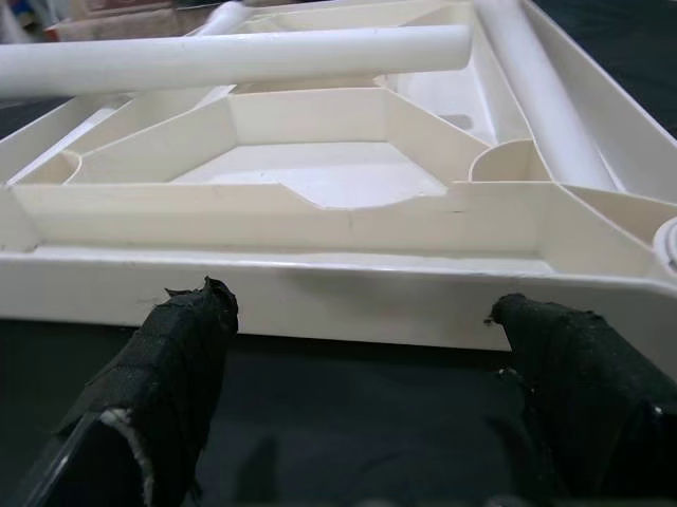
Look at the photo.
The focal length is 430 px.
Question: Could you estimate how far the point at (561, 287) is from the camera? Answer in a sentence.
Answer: In camera coordinates, the point at (561, 287) has a depth of 11 cm.

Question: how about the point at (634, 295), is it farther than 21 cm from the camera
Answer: No

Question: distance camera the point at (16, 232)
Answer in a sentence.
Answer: From the lens, the point at (16, 232) is about 20 cm away.

